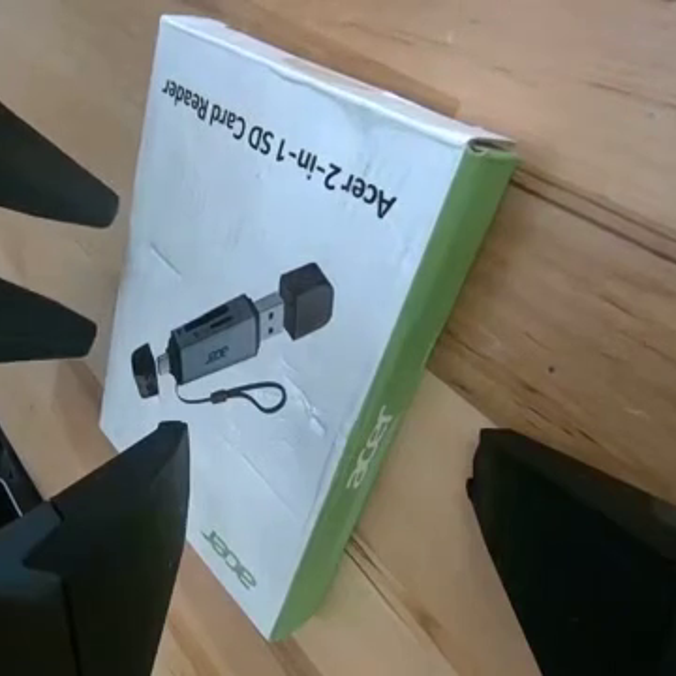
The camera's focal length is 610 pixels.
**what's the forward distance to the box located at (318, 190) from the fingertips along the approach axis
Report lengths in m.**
0.011

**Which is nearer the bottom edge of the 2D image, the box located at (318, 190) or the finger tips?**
the finger tips

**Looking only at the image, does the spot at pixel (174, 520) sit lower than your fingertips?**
yes

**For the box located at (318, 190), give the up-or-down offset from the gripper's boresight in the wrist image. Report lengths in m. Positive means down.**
-0.043

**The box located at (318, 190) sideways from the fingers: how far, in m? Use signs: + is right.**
-0.005

